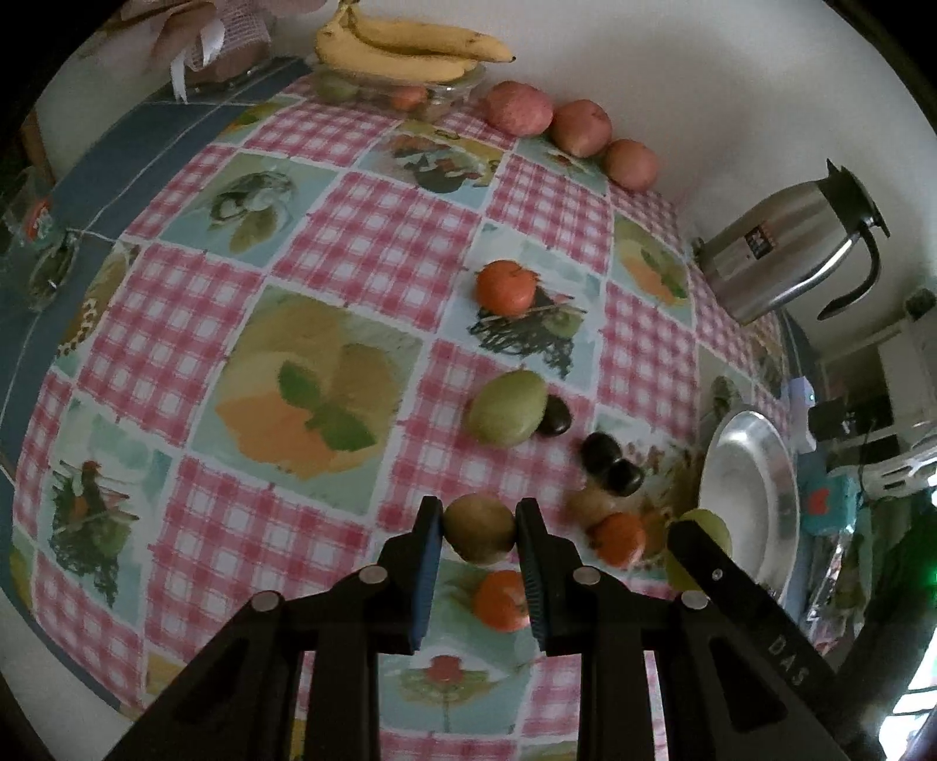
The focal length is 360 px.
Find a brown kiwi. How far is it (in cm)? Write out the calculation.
Pixel: (479, 527)
Endpoints: (474, 493), (485, 565)
Apparent size = sqrt((485 - 474)**2 + (565 - 493)**2) = 73 px
Physical size ~ 2.3 cm
Depth = focal length * physical size / apparent size = 360 * 2.3 / 73 = 11.3 cm
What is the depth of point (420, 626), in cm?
6.7
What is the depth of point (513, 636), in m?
0.19
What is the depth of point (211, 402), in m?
0.17
